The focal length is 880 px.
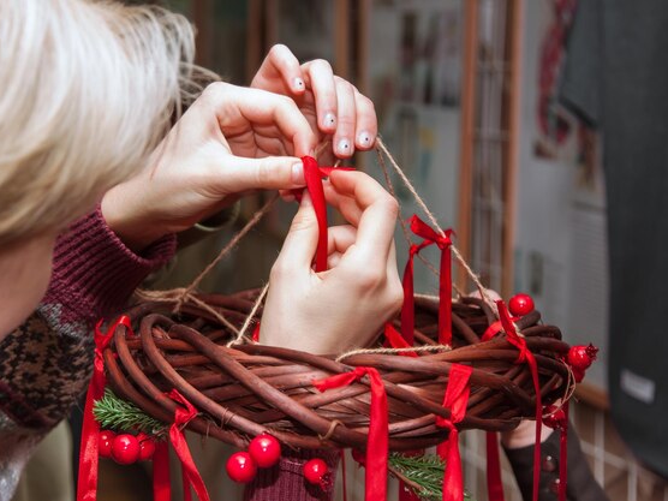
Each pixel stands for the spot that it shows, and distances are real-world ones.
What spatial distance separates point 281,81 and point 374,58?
4.35 feet

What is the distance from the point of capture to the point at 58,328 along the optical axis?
867 mm

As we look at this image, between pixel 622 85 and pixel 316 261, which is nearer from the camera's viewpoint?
pixel 316 261

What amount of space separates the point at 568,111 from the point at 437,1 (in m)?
0.49

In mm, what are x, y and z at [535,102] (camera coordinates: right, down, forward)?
(382, -280, 1681)

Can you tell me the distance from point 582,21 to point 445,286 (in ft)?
2.87

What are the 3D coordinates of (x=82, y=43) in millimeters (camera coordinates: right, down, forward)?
(-145, -119, 507)

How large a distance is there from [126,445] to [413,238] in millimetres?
1203

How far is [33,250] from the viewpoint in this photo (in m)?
0.54

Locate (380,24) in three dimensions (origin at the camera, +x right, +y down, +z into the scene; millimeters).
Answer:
(110, -538, 2106)

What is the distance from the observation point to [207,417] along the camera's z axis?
22.6 inches

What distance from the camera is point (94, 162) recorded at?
51 centimetres

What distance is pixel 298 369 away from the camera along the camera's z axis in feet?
1.85

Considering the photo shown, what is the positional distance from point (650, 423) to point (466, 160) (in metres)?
0.68

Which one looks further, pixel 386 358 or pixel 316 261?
pixel 316 261

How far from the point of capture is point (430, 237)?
73cm

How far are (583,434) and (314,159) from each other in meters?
1.19

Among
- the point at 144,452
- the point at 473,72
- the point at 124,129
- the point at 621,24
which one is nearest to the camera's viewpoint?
the point at 124,129

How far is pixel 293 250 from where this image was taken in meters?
0.67

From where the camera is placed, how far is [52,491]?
126 cm

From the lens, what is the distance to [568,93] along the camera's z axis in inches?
58.6

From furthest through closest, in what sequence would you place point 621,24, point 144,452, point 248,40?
point 248,40 > point 621,24 > point 144,452

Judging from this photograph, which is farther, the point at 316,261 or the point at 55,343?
the point at 55,343
